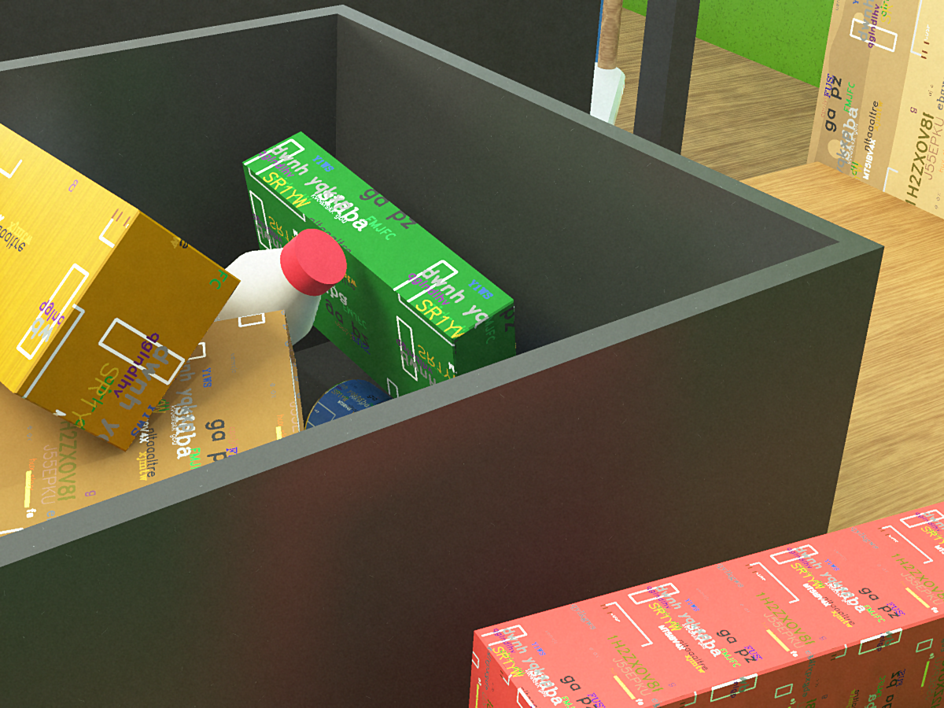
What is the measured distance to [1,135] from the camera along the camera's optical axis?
713 mm

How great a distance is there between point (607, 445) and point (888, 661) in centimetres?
12.9

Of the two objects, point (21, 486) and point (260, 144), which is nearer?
point (21, 486)

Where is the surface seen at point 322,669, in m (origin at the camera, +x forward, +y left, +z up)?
(0.534, 0.051, -0.109)

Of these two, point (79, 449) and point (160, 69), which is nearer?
point (79, 449)

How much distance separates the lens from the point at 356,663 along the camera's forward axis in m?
0.545

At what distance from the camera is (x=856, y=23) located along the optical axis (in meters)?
1.272

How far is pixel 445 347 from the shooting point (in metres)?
0.739

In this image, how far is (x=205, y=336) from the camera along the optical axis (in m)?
0.715

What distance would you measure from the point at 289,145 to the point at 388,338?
0.127 meters

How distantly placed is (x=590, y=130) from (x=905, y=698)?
330 mm

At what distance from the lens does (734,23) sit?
152.95 inches

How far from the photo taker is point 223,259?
92.4 cm

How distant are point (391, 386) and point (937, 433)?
14.00 inches

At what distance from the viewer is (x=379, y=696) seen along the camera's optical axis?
1.839ft

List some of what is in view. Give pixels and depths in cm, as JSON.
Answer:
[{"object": "box", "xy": [390, 275], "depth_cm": 76.0}]

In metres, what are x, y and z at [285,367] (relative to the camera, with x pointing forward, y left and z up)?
(0.696, 0.084, -0.006)

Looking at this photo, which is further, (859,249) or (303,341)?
(303,341)
